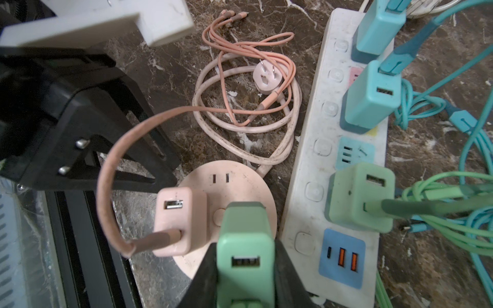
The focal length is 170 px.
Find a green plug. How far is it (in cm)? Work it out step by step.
Location: (245, 243)
Edges: (216, 254), (274, 254)
Apparent span = 274 - 216 = 58 px
Actual span ≈ 2.5 cm
Distance = focal length * actual span / apparent span = 170 * 2.5 / 58 = 7.3 cm
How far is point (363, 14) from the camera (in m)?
0.218
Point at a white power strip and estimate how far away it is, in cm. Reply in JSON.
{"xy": [305, 225], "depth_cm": 14.8}
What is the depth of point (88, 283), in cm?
16.7
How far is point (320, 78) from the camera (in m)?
0.193
